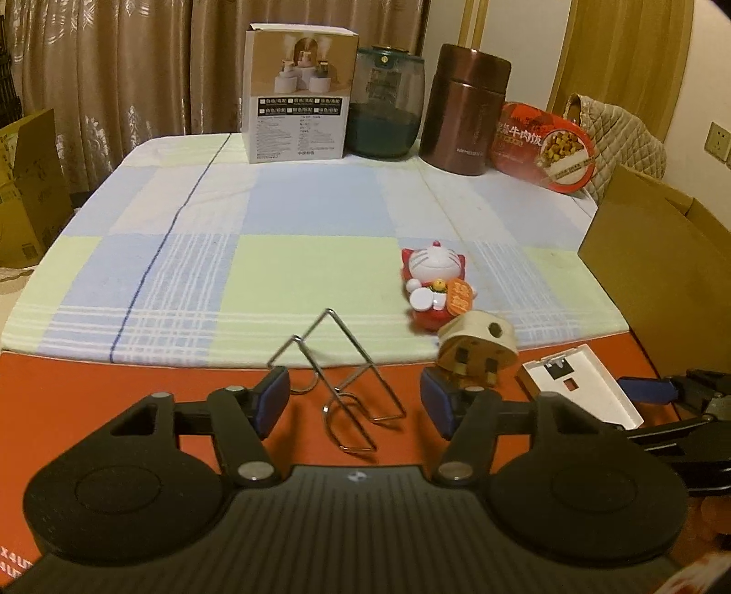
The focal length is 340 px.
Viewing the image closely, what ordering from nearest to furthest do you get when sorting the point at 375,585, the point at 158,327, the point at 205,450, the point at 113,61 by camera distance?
the point at 375,585
the point at 205,450
the point at 158,327
the point at 113,61

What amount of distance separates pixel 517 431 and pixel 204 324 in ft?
0.655

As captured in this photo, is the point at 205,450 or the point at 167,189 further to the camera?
the point at 167,189

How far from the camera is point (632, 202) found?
258 millimetres

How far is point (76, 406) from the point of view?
0.151m

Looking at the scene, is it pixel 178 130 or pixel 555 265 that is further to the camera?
pixel 178 130

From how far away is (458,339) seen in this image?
0.186m

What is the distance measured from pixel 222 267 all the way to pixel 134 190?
0.204 meters

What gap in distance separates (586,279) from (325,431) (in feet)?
1.050

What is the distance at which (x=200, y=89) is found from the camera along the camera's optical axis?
99.0 centimetres

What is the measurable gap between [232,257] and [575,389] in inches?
11.50

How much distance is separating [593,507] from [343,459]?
0.142 metres

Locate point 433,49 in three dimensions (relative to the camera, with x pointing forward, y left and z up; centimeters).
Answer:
(96.3, -27.1, 85.1)

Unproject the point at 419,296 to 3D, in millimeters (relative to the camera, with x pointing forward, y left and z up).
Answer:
(220, -41, -4)

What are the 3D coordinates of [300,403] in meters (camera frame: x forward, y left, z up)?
(0.187, 0.032, -0.065)

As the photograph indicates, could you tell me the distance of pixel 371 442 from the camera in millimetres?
174

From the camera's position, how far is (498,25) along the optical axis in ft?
2.036

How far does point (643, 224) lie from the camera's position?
24.4cm

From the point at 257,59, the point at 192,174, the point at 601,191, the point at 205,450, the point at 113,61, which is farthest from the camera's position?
the point at 113,61

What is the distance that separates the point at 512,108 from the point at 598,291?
342 mm

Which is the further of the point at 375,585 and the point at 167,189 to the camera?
the point at 167,189

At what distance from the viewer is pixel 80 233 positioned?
268mm

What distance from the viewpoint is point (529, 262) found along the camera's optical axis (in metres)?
0.324
